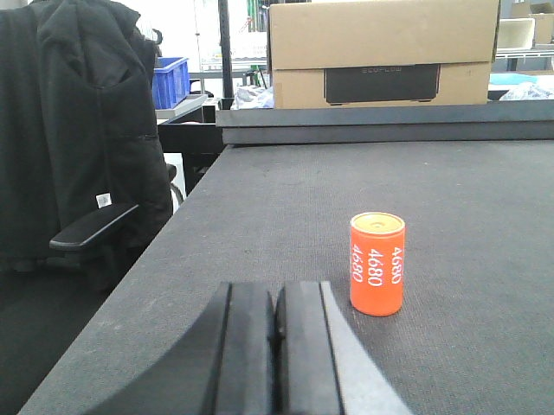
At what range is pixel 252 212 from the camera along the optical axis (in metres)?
0.592

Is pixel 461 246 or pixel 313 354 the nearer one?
pixel 313 354

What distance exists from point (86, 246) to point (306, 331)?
2.581ft

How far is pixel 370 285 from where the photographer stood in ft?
1.186

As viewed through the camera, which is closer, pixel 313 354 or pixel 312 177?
pixel 313 354

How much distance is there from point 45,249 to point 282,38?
2.352 ft

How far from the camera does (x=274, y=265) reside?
0.452 metres

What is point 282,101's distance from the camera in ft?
3.314

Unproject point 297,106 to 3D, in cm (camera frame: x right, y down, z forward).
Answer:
(7.2, -19.5, 100.9)

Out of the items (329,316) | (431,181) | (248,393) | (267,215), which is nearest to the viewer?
(248,393)

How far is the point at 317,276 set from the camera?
428mm

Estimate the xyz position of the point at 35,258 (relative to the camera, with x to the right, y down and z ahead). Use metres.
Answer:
(-0.526, 0.156, 0.984)

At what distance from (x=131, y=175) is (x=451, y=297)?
31.42 inches

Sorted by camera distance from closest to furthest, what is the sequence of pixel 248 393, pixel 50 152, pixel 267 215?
1. pixel 248 393
2. pixel 267 215
3. pixel 50 152

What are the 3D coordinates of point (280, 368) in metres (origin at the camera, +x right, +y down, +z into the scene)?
(0.002, 0.033, 0.078)

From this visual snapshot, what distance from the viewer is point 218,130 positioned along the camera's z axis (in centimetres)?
127.1

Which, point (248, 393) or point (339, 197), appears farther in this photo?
point (339, 197)

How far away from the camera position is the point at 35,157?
0.960m

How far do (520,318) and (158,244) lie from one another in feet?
1.260

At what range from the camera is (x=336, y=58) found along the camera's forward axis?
96.0 centimetres

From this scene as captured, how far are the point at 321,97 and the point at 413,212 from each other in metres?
0.504

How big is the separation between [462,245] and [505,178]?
0.864ft

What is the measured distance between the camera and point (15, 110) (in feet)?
3.070
